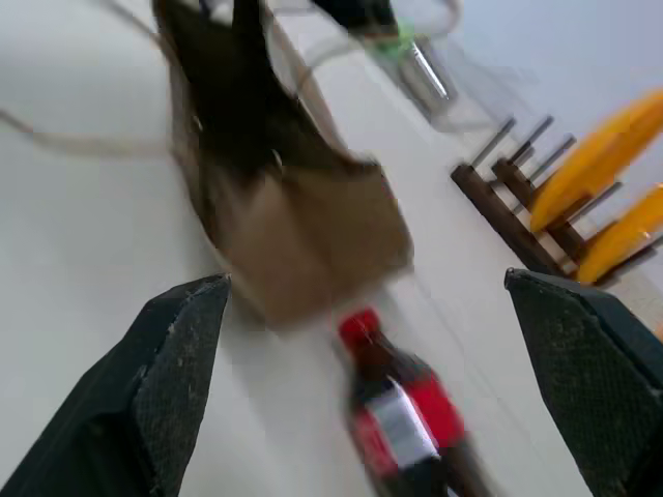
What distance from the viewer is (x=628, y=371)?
0.203 ft

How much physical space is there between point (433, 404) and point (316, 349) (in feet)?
0.256

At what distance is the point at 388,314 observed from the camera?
0.976 feet

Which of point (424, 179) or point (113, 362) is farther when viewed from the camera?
point (424, 179)

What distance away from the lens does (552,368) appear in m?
0.082

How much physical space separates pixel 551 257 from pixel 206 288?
0.443m

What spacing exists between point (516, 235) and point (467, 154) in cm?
14.4

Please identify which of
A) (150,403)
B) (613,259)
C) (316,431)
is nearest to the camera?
(150,403)

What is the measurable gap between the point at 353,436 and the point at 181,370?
185 millimetres

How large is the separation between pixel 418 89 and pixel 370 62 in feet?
0.255

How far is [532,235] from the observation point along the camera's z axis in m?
0.450

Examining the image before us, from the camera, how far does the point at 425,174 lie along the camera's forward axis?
45.4 cm

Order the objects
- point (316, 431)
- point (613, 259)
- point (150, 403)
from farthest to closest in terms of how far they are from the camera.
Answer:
point (613, 259) → point (316, 431) → point (150, 403)

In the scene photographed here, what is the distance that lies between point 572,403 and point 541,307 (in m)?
0.020

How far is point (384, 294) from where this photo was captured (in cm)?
31.1

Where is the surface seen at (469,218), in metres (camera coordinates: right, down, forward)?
(0.157, -0.031, 0.443)

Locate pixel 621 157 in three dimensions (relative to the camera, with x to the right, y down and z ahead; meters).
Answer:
(0.315, -0.096, 0.428)

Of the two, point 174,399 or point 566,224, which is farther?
point 566,224

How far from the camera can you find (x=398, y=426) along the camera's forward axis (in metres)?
0.212

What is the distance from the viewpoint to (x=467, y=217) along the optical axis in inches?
17.40

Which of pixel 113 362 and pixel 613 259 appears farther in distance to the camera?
pixel 613 259

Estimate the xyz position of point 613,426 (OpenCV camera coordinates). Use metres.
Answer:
(0.047, 0.029, 0.065)

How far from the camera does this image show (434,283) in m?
0.342
